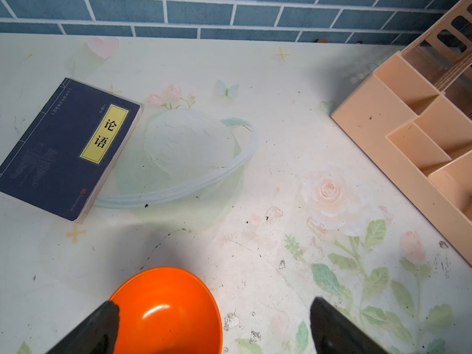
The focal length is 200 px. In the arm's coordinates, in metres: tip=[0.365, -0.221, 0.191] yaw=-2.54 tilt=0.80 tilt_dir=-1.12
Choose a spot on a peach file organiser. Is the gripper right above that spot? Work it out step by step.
Peach file organiser: pixel (421, 116)
Going straight down, the gripper lands at: (197, 277)
Offset right in the image ≈ 0.292 m
Offset up in the image ≈ 0.184 m
Image right, in the arm's axes = (cos(yaw), sin(yaw)) = (cos(-2.54), sin(-2.54)) = (-0.824, -0.566)
Image up, in the arm's axes = (-sin(yaw), cos(yaw)) = (0.566, -0.824)
Move = offset right · image right + offset up · image up = 0.292 · (-0.824, -0.566) + 0.184 · (0.566, -0.824) = (-0.136, -0.317) m
Target = tip + move = (0.365, -0.221) + (-0.136, -0.317) = (0.229, -0.538) m
Distance to move = √((-0.136)² + (-0.317)²) = 0.345 m
Lined up (within 0.02 m)? 0.345 ≥ 0.02, so no
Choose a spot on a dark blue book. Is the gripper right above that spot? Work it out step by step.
Dark blue book: pixel (53, 172)
Going straight down, the gripper lands at: (197, 277)
Offset right in the image ≈ -0.192 m
Offset up in the image ≈ 0.120 m
Image right, in the arm's axes = (cos(yaw), sin(yaw)) = (cos(-2.54), sin(-2.54)) = (-0.824, -0.566)
Image up, in the arm's axes = (-sin(yaw), cos(yaw)) = (0.566, -0.824)
Move = offset right · image right + offset up · image up = -0.192 · (-0.824, -0.566) + 0.120 · (0.566, -0.824) = (0.226, 0.010) m
Target = tip + move = (0.365, -0.221) + (0.226, 0.010) = (0.591, -0.211) m
Distance to move = √(0.226² + 0.010²) = 0.226 m
Lined up (within 0.02 m)? 0.226 ≥ 0.02, so no
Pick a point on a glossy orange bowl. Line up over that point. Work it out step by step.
Glossy orange bowl: pixel (169, 312)
Going straight down, the gripper lands at: (197, 277)
Offset right in the image ≈ -0.027 m
Offset up in the image ≈ -0.040 m
Image right, in the arm's axes = (cos(yaw), sin(yaw)) = (cos(-2.54), sin(-2.54)) = (-0.824, -0.566)
Image up, in the arm's axes = (-sin(yaw), cos(yaw)) = (0.566, -0.824)
Move = offset right · image right + offset up · image up = -0.027 · (-0.824, -0.566) + (-0.040) · (0.566, -0.824) = (0.000, 0.048) m
Target = tip + move = (0.365, -0.221) + (0.000, 0.048) = (0.365, -0.173) m
Distance to move = √(0.000² + 0.048²) = 0.048 m
Lined up before the move (within 0.02 m)? 0.048 ≥ 0.02, so no
